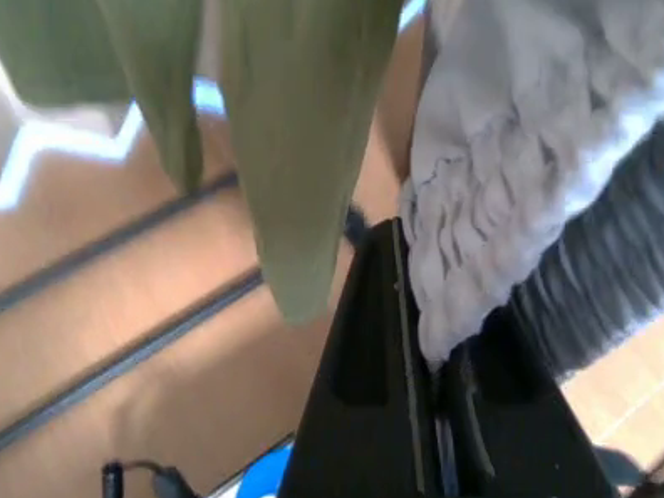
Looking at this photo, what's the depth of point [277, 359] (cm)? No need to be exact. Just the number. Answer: 76
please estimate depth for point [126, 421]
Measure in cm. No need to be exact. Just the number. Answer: 71
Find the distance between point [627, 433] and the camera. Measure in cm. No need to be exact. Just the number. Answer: 75
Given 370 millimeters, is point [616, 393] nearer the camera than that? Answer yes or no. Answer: no
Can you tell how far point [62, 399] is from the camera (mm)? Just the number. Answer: 706
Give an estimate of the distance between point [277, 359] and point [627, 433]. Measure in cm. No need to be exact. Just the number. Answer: 51
